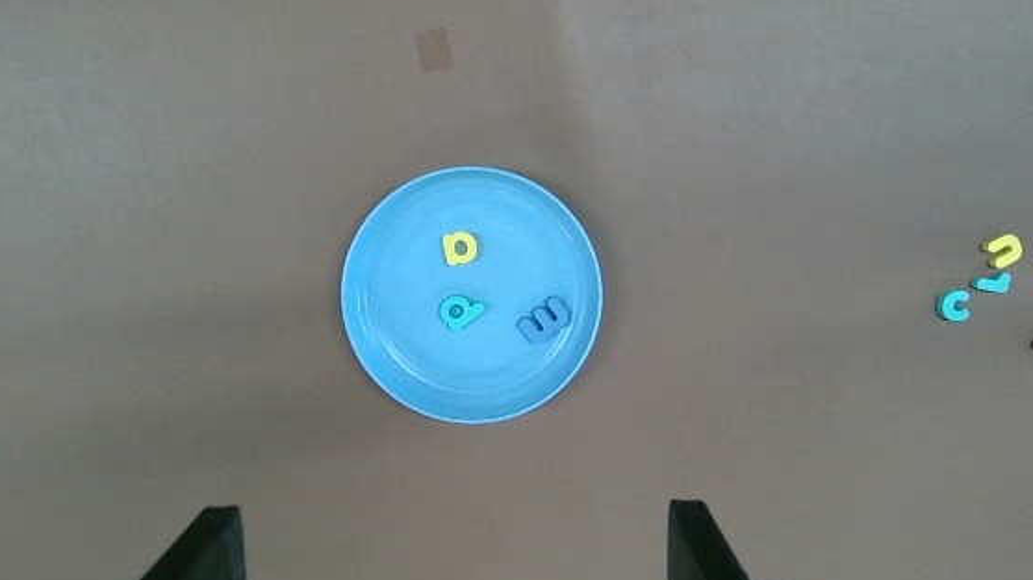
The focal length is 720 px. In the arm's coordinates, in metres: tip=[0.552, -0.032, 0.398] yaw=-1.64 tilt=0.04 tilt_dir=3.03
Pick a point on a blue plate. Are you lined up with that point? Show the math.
Blue plate: at (471, 278)
Where the gripper would land: (492, 258)
Gap right in the picture ≈ -0.017 m
Gap up in the picture ≈ -0.015 m
Picture right, in the arm's axes = (cos(yaw), sin(yaw)) = (cos(-1.64), sin(-1.64)) = (-0.069, -0.998)
Picture up, in the arm's axes = (-sin(yaw), cos(yaw)) = (0.998, -0.069)
Move = gap right × picture right + gap up × picture up = -0.017 × (-0.069, -0.998) + (-0.015) × (0.998, -0.069) = (-0.014, 0.018) m
New position = tip + move = (0.552, -0.032) + (-0.014, 0.018) = (0.538, -0.014) m
Length of the move = √((-0.014)² + 0.018²) = 0.023 m
Lined up (within 0.02 m)? 0.023 ≥ 0.02, so no
